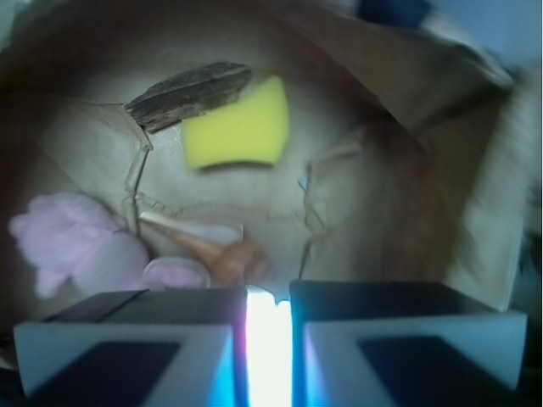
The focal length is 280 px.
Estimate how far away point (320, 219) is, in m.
0.180
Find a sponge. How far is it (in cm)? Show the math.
Pixel: (248, 131)
Edge pixels: (182, 131), (288, 118)
Apparent size = sqrt((288 - 182)**2 + (131 - 118)**2) = 107 px
Actual size ~ 6.3 cm
Distance = focal length * actual size / apparent size = 280 * 6.3 / 107 = 16.5 cm
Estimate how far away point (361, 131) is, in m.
0.176
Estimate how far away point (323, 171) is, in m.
0.176
